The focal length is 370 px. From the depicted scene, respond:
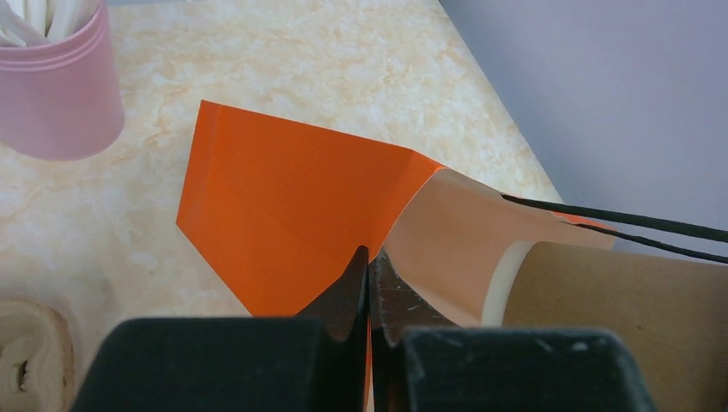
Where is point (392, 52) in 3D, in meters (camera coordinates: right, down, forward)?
(0.038, -0.257, 0.621)

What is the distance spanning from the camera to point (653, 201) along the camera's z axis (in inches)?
25.36

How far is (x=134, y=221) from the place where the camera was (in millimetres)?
363

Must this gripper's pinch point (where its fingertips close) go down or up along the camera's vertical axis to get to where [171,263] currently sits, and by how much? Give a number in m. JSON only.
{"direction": "down", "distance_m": 0.038}

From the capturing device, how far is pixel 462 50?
716mm

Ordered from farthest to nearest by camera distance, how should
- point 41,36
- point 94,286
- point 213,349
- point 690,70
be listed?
point 690,70, point 94,286, point 41,36, point 213,349

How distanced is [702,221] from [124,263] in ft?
2.687

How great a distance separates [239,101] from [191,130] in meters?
0.072

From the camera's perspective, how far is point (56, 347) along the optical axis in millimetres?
249

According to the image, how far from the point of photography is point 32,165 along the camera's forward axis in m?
0.339

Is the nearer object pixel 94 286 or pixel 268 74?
pixel 94 286

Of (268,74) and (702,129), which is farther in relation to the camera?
(702,129)

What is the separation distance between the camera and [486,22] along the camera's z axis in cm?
74.4

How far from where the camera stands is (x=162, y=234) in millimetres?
370

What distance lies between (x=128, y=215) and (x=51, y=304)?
0.096 metres

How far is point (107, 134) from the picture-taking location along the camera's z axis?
360 mm

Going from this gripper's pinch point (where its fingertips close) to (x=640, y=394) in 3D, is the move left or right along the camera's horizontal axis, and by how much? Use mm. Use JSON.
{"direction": "right", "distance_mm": 22}

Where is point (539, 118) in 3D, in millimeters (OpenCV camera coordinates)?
(338, -176, 737)

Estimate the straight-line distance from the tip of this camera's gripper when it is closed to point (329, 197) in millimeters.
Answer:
38

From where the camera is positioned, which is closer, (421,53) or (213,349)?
(213,349)

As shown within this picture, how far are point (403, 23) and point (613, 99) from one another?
0.386 meters

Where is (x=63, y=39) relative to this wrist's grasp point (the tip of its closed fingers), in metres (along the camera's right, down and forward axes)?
(-0.204, -0.130, 0.094)

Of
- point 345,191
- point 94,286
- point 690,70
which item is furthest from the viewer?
point 690,70

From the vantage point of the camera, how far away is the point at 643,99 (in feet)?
1.964

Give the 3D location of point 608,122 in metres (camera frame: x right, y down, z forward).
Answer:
(0.420, -0.148, 0.649)

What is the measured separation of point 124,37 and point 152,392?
1.687 ft

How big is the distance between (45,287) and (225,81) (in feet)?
0.939
